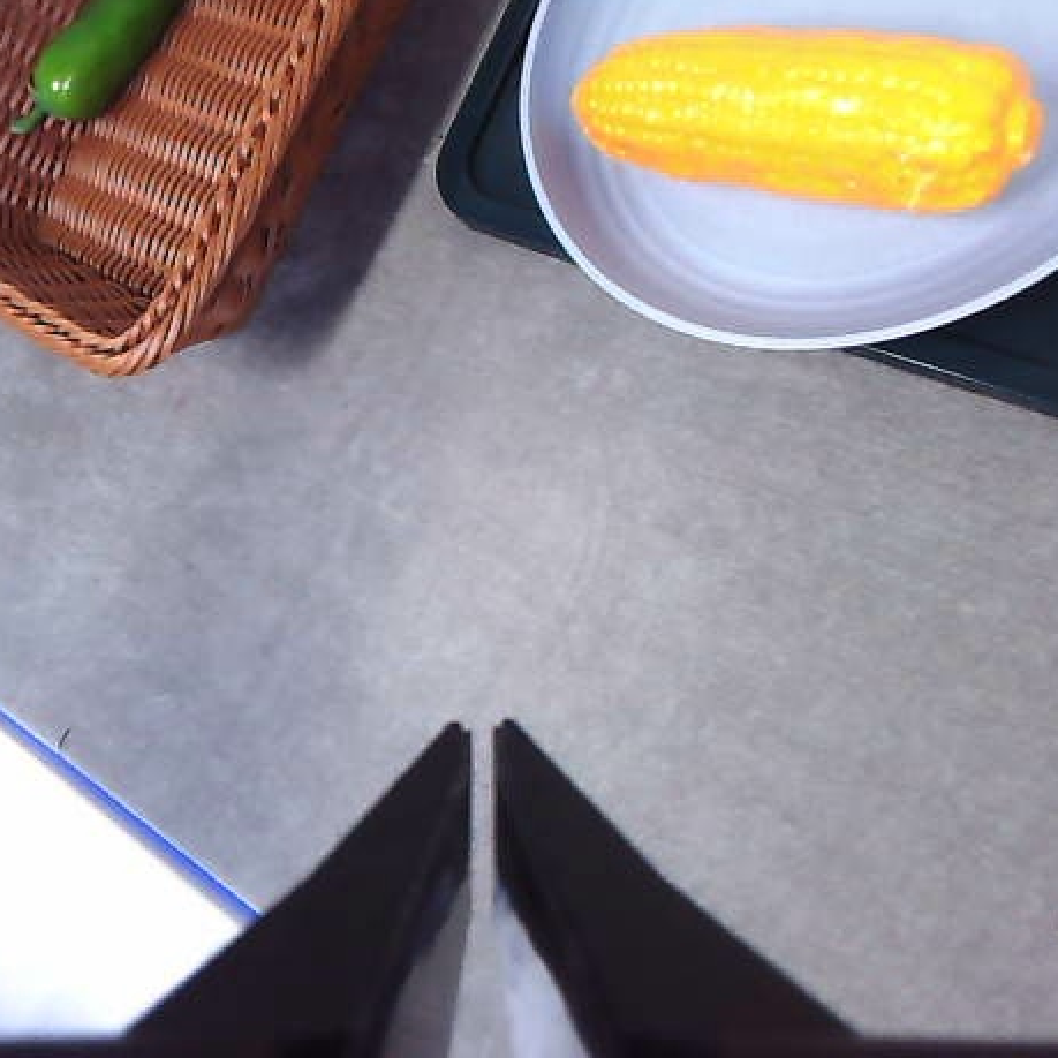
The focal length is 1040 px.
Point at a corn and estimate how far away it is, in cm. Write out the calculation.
Position in the image: (805, 118)
Edges: (581, 82), (1038, 139)
Size in the image = sqrt((1038 - 581)^2 + (139 - 82)^2) = 461 px
Real size: about 13.5 cm
Depth = focal length * real size / size in the image = 1040 * 13.5 / 461 = 30.5 cm
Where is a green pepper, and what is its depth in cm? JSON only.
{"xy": [111, 31], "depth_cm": 44.3}
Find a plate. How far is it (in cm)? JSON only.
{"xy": [738, 273], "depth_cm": 32.7}
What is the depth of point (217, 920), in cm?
36.6
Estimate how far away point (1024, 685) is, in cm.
27.4
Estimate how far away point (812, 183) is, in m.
0.295
